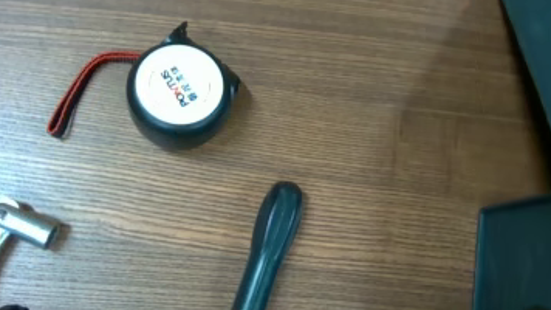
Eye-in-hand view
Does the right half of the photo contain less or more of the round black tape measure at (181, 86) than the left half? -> less
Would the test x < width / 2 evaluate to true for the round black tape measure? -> yes
